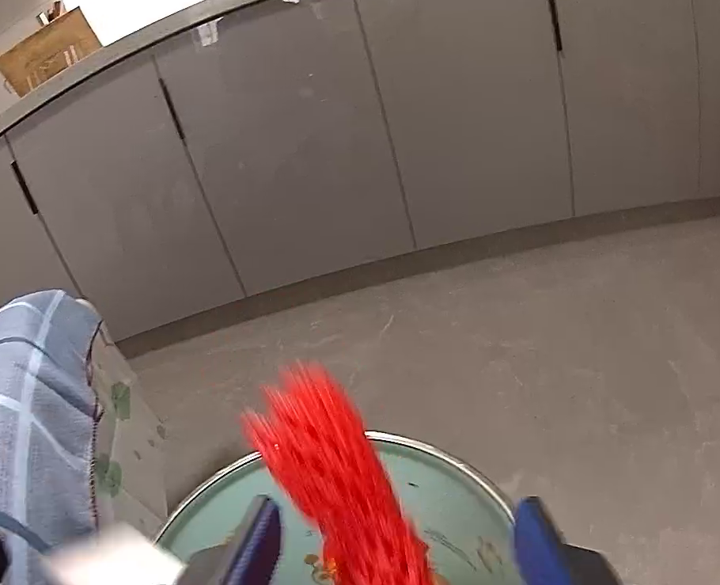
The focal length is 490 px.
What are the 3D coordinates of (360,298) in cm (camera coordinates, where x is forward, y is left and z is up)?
(119.2, -0.1, -1.3)

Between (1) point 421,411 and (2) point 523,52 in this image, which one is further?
(2) point 523,52

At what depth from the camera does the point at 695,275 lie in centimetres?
94.4

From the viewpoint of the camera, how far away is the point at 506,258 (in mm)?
1178

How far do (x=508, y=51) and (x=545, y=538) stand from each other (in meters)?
1.057

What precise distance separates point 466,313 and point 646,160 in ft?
2.050

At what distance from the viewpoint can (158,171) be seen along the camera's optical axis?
3.332 feet

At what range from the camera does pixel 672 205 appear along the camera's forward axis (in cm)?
111.2

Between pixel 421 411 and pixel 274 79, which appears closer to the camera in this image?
pixel 421 411

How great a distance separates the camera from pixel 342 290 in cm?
122.0

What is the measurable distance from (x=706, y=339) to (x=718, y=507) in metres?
0.387

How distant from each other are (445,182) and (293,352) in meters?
0.510

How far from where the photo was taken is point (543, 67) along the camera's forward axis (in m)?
0.943

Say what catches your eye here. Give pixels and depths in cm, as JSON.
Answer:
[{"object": "pale green basin", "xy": [495, 498], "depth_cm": 21.0}]

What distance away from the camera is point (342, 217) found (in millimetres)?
1106

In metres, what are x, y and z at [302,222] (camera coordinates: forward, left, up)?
(1.106, 0.130, 0.162)

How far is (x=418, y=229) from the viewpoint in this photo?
113.3 centimetres

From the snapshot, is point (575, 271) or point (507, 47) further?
point (575, 271)
